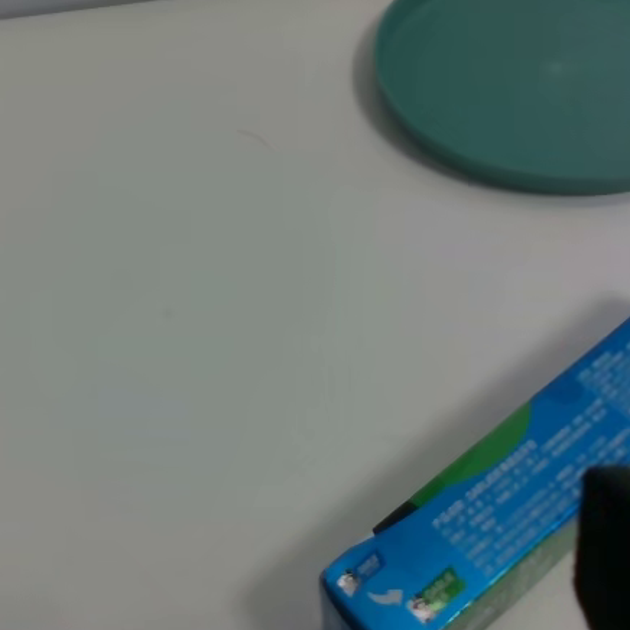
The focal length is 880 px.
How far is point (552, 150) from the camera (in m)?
0.520
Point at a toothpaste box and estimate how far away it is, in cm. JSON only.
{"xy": [474, 538], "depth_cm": 32.4}
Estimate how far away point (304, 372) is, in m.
0.443
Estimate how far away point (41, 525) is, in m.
0.405
